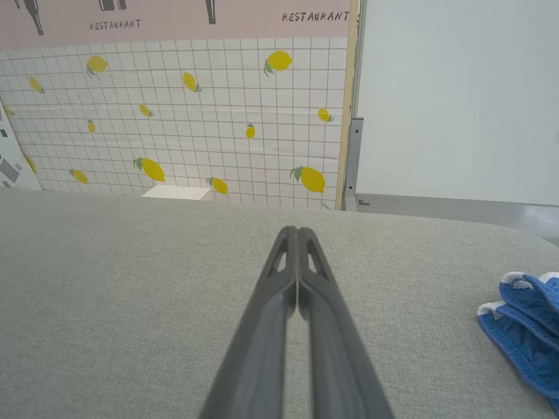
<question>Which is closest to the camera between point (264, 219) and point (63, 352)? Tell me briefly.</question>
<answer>It looks like point (63, 352) is nearer.</answer>
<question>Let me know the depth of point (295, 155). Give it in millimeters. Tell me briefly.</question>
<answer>926 millimetres or so.</answer>
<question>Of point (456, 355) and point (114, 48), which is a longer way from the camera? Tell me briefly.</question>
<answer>Point (114, 48) is further.</answer>
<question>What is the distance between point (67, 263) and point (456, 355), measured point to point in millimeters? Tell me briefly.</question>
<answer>It comes to 418 millimetres.</answer>
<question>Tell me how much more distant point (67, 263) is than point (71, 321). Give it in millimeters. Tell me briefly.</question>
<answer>Point (67, 263) sits 73 millimetres further back.</answer>
